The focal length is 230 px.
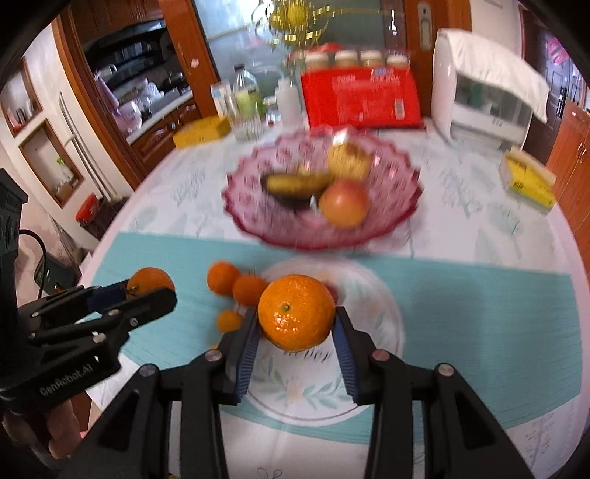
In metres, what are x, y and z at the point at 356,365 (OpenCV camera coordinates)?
(0.022, 0.041, 0.073)

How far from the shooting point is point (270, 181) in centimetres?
26.4

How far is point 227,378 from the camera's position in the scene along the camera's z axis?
0.069 m

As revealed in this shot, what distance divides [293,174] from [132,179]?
133.8 centimetres

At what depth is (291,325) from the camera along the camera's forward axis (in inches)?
3.87

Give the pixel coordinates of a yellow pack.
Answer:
(527, 182)

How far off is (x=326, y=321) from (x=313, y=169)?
0.332 meters

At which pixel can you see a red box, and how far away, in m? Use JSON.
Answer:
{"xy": [361, 99], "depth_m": 0.403}

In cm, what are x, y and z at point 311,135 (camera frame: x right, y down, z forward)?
(2.9, -21.7, 37.1)

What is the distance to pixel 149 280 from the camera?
12.9 cm

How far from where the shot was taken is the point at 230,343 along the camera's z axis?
8.7cm

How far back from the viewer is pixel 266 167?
0.362 metres

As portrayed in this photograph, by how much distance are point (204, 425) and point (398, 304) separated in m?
0.243

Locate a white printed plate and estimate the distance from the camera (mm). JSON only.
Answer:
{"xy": [372, 306], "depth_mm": 245}

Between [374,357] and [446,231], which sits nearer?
[374,357]

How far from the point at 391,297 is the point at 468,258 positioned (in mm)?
138

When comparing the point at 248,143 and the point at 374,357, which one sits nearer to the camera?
the point at 374,357

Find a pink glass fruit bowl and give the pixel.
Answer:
(401, 184)

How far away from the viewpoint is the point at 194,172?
49.2 cm

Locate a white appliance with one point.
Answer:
(483, 85)

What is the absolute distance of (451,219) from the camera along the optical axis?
11.44 inches

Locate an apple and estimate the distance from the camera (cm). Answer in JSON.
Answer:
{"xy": [343, 203], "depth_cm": 26.6}
